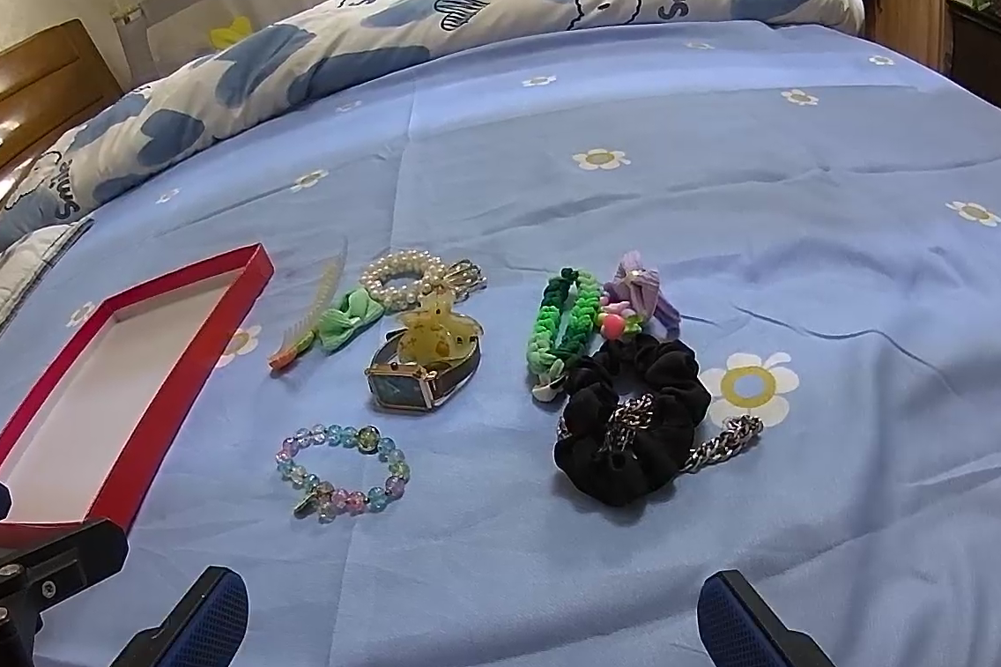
[request] Which side of the comb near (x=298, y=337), right or left as the camera sees it, would you poke so that it slides closer to the black scrunchie?
A: left B: right
[reply] A
[request] After turning this image a quarter turn counterclockwise, is the black scrunchie above or below the comb?
A: above B: below
[reply] A
